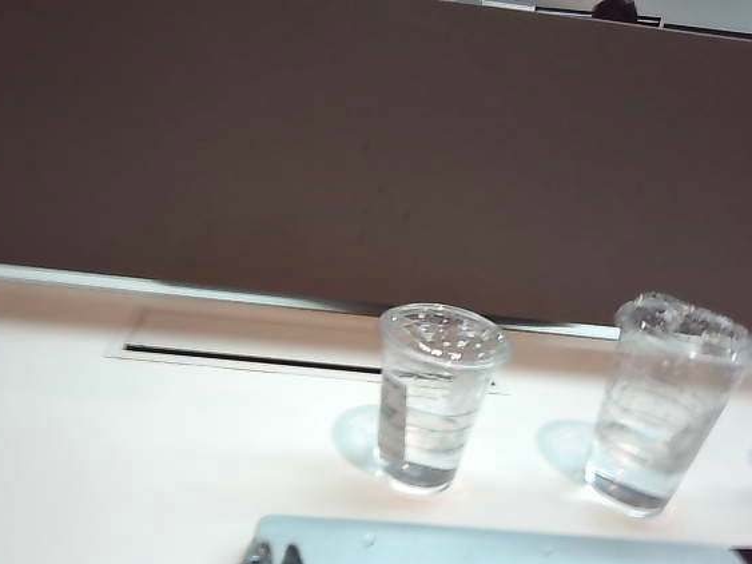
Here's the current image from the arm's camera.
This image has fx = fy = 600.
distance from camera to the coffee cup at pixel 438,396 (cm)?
~42 cm

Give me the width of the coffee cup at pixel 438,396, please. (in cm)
~7 cm

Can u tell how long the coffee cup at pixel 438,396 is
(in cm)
~14 cm

